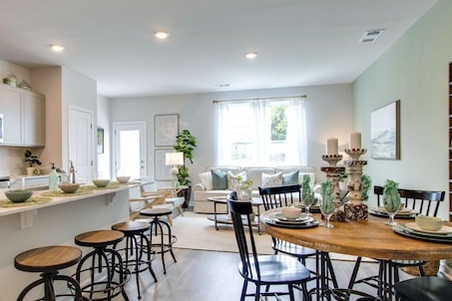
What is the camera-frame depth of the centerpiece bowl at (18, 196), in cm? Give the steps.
Edges: (4, 194), (33, 193)
Real size across the line of sight ≈ 17.6 cm
Apparent size = √((33 − 4)² + (194 − 193)²) = 29 px
Focal length ≈ 300 px
Distance from the camera = focal length × real size ÷ apparent size = 300 × 17.6 ÷ 29 = 182.1 cm
